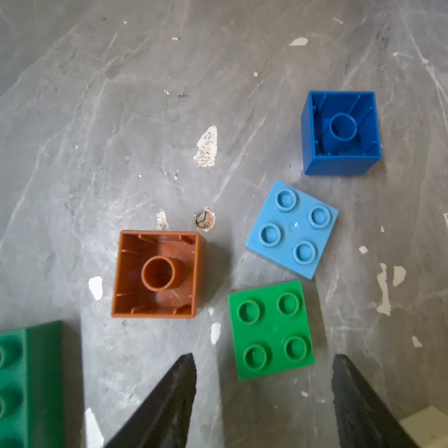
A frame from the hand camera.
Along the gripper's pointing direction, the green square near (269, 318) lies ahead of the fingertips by 16 millimeters.
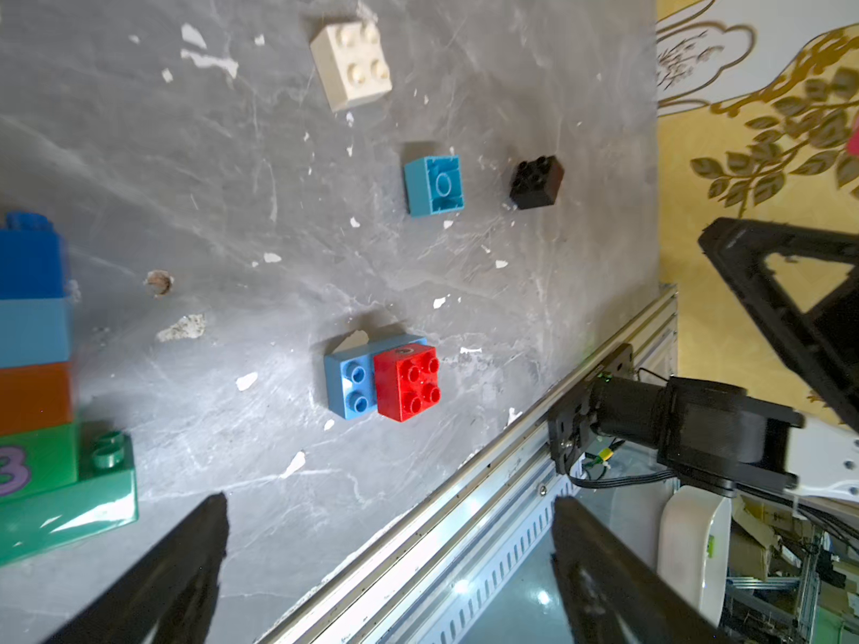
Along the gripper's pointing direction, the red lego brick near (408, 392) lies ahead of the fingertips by 92 millimeters.
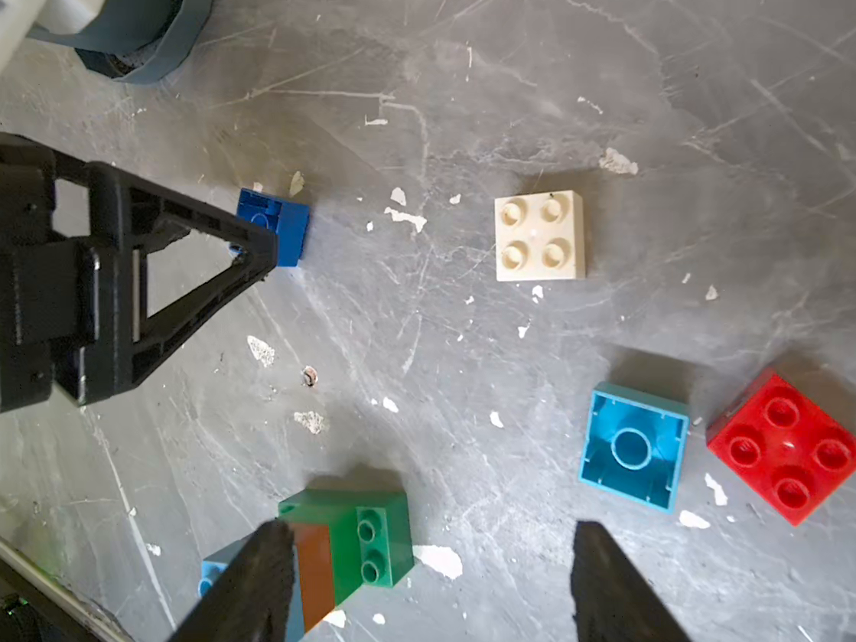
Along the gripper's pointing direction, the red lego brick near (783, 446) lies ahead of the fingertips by 60 millimeters.
